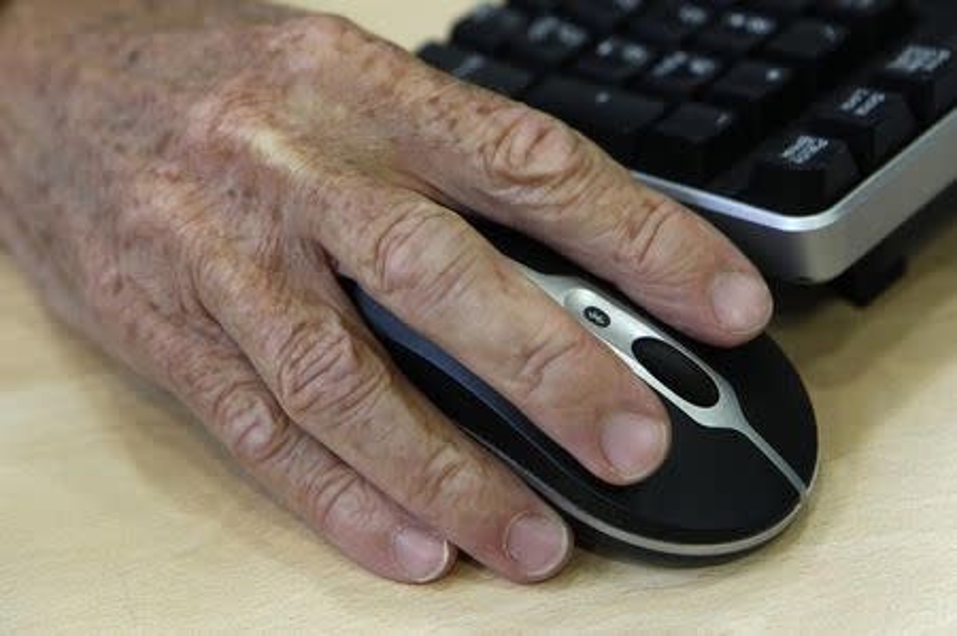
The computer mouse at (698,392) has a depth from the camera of 42 centimeters.
